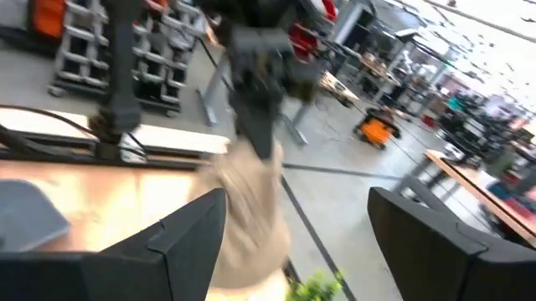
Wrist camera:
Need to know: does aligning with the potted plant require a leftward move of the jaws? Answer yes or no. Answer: No
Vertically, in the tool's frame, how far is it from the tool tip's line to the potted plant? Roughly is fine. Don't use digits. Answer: Thirty-three centimetres down
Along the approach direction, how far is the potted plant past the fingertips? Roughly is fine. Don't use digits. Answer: Twenty-five centimetres
